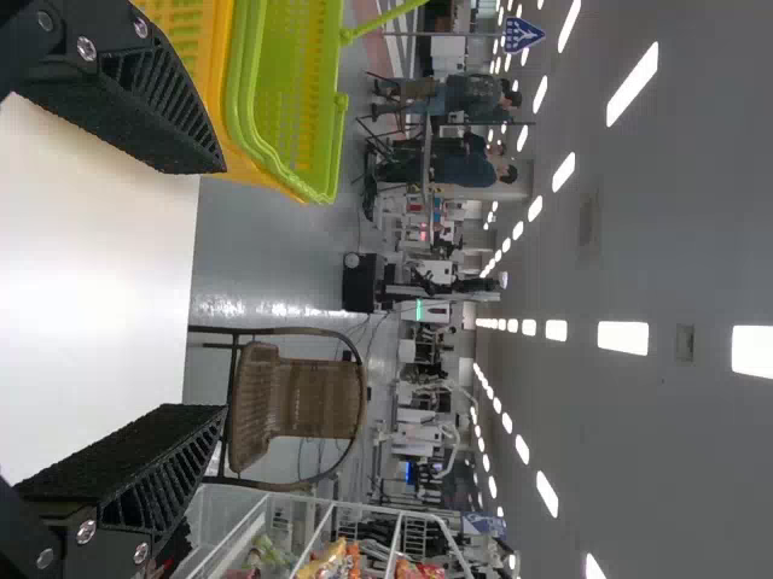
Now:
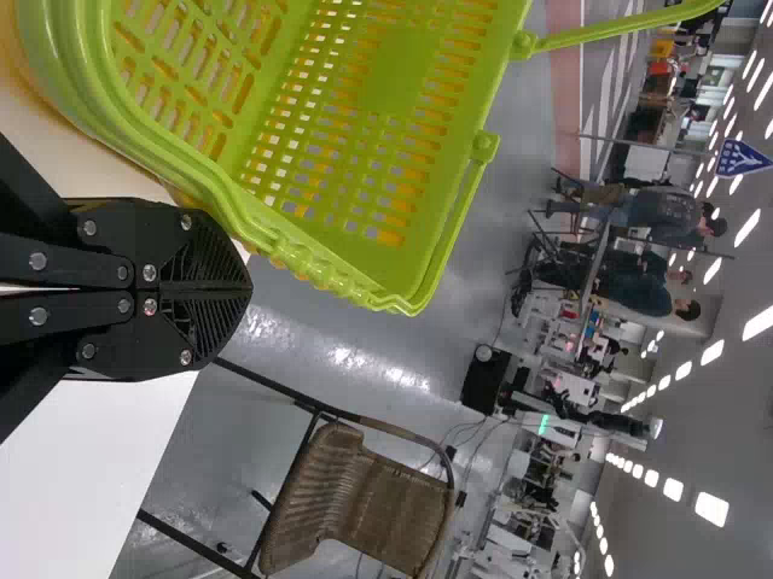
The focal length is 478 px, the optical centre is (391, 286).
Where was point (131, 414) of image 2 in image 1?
[162, 320]
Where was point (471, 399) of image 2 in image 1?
[352, 304]
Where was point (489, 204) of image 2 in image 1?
hidden
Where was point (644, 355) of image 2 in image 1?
[486, 226]
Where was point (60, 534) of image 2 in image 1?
[149, 401]
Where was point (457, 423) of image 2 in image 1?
[346, 329]
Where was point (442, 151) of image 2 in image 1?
[317, 107]
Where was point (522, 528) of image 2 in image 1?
[424, 403]
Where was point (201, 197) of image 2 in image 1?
[262, 160]
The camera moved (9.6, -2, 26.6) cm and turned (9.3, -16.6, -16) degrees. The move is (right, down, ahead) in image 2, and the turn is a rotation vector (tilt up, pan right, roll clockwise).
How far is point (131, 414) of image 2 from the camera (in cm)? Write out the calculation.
Match in image 1: (162, 320)
Lens distortion: small
Corrected for the turn = (162, 320) rotated by (-9.3, 16.6, 16) degrees = (301, 350)
Parallax in x = 301 − 131 = 170 px
Pixels from centre = 301 − 391 = -90 px
Depth = (focal length × move right − pixels from centre × move ahead) ÷ parallax = (478 × 9.6 − (-90) × 26.6) ÷ 170 = (4588.8 − (-2394)) ÷ 170 = 6982.8 ÷ 170 = 41.1 cm
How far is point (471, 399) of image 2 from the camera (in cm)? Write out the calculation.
Match in image 1: (352, 304)
Lens distortion: small
Corrected for the turn = (352, 304) rotated by (-9.3, 16.6, 16) degrees = (476, 391)
Parallax in y = 391 − 399 = -8 px, too small to triangulate
Estimated depth ≈ 423.8 cm
